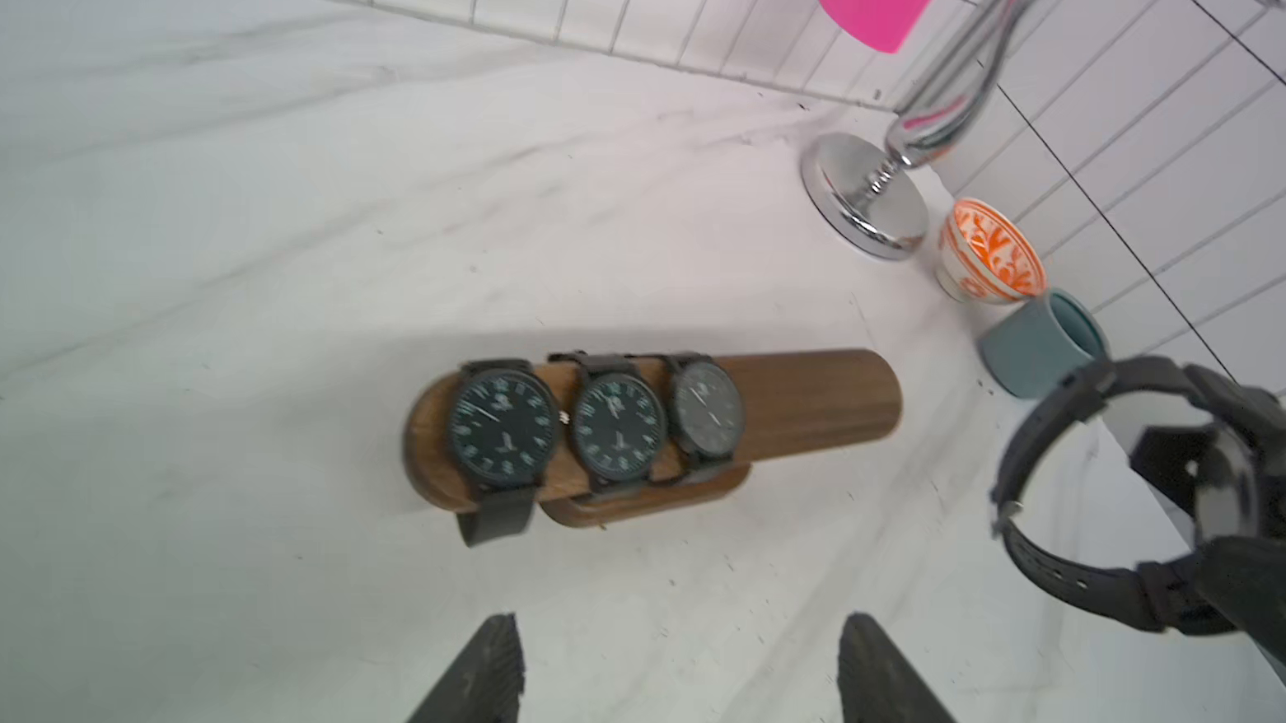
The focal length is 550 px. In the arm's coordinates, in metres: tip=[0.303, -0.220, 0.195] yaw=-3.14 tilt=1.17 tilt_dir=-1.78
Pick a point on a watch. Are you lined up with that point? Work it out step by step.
Watch: pixel (501, 434)
Where the gripper would land if lowered straight down: (470, 718)
Gap right in the picture ≈ -0.022 m, after correcting for the viewing angle (in raw pixels, the point is right of the landing spot)
Gap up in the picture ≈ 0.069 m
Picture right, in the arm's axes = (cos(yaw), sin(yaw)) = (cos(-3.14), sin(-3.14)) = (-1.000, -0.002)
Picture up, in the arm's axes = (-sin(yaw), cos(yaw)) = (0.002, -1.000)
Move = gap right * picture right + gap up * picture up = -0.022 * (-1.000, -0.002) + 0.069 * (0.002, -1.000) = (0.022, -0.069) m
New position = tip + move = (0.303, -0.220) + (0.022, -0.069) = (0.325, -0.289) m
Length of the move = sqrt(0.022^2 + (-0.069)^2) = 0.072 m
Lined up (within 0.02 m)? 0.072 >= 0.02, so no
